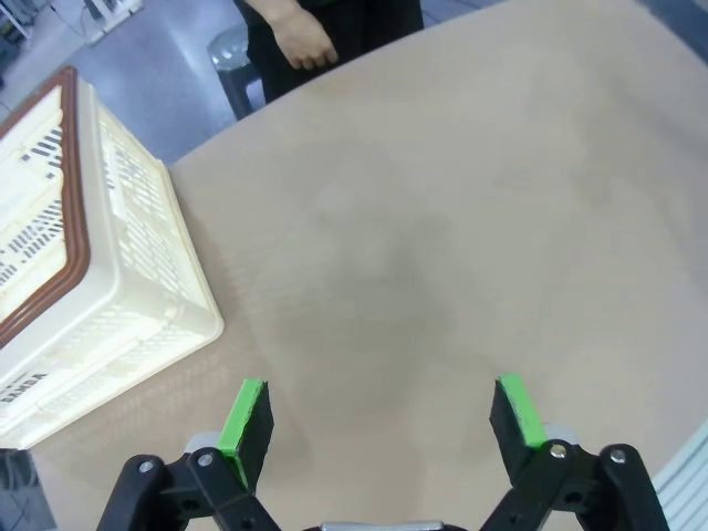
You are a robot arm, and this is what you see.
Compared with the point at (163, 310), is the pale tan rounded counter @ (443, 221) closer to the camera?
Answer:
No
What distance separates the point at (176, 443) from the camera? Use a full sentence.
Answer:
The distance between the camera and the point at (176, 443) comes out to 0.358 meters.
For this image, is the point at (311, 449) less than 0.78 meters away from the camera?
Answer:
Yes
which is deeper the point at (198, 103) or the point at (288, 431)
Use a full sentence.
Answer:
In terms of distance to the camera, between the point at (198, 103) and the point at (288, 431) the larger belongs to the point at (198, 103).
